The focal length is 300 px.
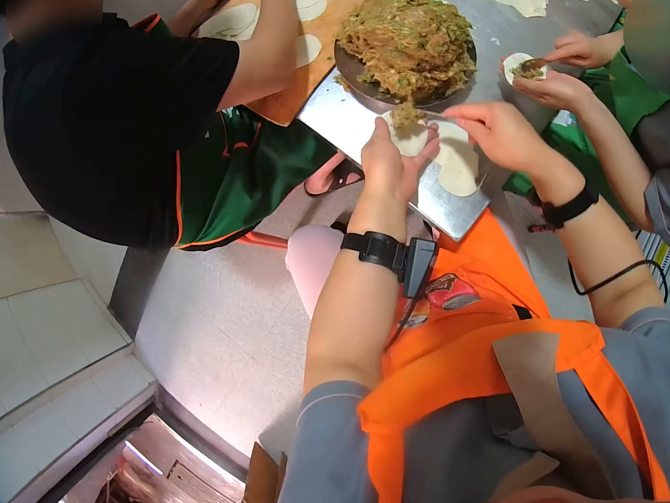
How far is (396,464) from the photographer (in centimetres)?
17.5

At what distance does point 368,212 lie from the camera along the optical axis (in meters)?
0.35

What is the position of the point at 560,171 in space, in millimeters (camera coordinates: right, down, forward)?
(240, -91, 249)

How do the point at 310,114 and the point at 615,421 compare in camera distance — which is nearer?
the point at 615,421

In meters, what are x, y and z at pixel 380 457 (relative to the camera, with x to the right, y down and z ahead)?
(0.027, 0.153, 0.184)

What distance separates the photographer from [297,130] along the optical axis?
1.692 ft

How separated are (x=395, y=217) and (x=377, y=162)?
0.07 meters

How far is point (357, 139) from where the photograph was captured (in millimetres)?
458

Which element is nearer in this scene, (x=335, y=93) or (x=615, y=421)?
(x=615, y=421)

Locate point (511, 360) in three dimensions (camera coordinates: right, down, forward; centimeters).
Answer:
(14.2, 9.0, 20.3)

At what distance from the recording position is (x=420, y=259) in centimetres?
32.9

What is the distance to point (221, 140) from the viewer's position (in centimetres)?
47.3

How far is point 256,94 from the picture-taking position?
0.35 m

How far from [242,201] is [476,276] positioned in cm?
43.6

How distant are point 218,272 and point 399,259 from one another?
1.02m

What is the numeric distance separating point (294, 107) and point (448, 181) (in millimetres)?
277

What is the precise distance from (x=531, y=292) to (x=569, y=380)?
0.33 metres

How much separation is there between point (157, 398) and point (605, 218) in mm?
1835

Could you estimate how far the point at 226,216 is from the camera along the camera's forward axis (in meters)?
0.51

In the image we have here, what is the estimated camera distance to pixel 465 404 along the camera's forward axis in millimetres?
197
